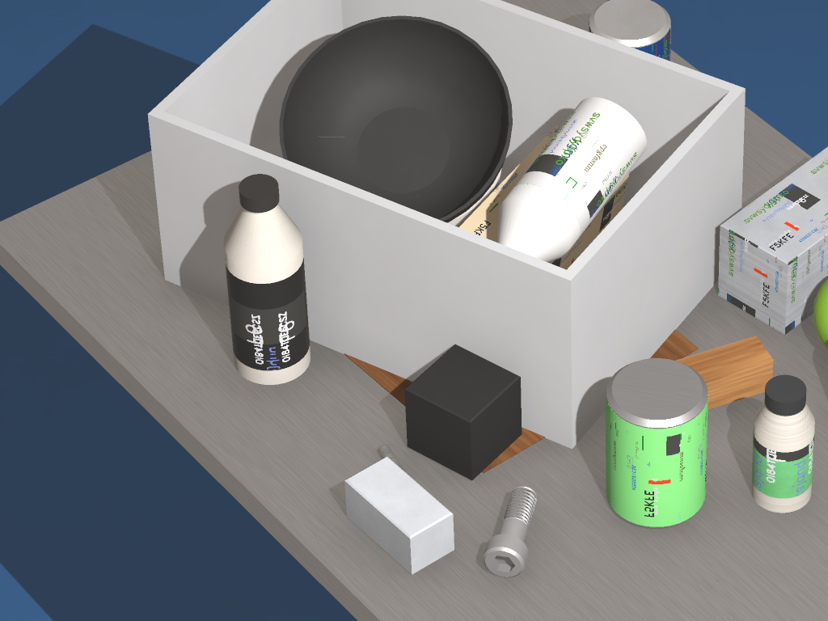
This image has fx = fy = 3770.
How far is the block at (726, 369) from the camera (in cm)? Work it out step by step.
Real size ~ 4.2 cm
Endpoints: (720, 347), (736, 399)
Size in pixels = sqrt((736 - 720)**2 + (399 - 347)**2) = 54 px
Depth = focal length * real size / size in pixels = 3770 * 4.2 / 54 = 293.2 cm
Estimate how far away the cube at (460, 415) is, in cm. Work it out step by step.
Real size ~ 8.6 cm
Endpoints: (436, 462), (489, 361)
Size in pixels = sqrt((489 - 436)**2 + (462 - 361)**2) = 114 px
Depth = focal length * real size / size in pixels = 3770 * 8.6 / 114 = 284.4 cm
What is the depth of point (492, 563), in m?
2.747
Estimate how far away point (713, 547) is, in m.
2.770
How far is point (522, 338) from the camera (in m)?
2.809
